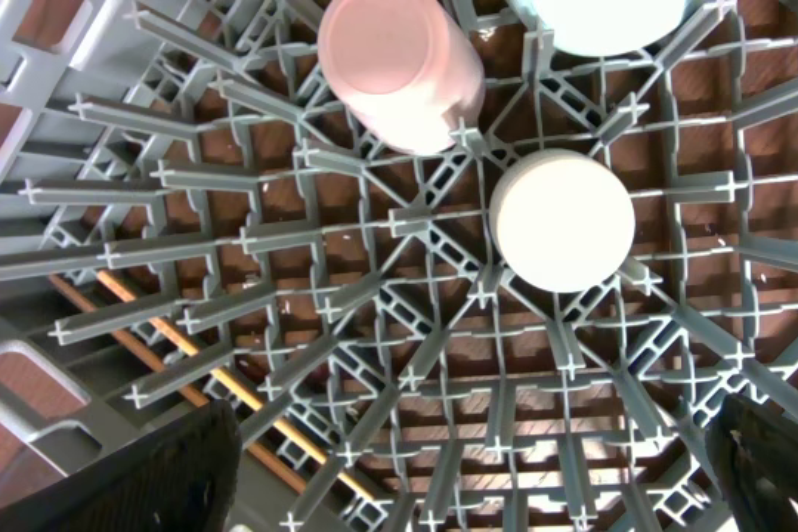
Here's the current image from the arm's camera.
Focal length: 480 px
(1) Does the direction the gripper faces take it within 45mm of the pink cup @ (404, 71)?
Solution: no
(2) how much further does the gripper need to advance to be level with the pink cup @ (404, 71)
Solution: 0.136m
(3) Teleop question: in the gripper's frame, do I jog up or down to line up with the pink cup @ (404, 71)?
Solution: up
